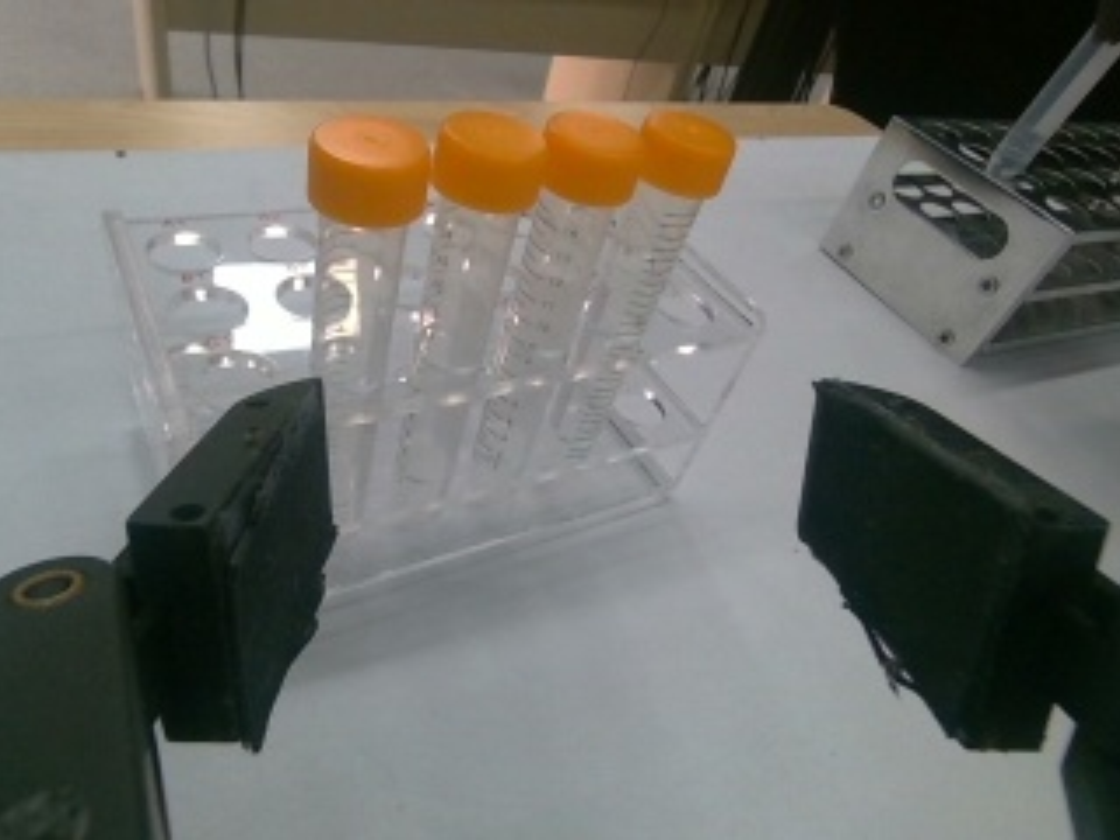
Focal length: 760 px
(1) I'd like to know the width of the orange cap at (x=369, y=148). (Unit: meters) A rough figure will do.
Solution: 0.02 m.
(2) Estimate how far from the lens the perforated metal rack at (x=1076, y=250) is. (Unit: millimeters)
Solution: 320 mm.
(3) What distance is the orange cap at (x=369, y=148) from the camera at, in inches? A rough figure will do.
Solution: 5 in.
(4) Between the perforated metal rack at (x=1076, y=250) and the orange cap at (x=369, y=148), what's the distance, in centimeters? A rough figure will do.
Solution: 33 cm.
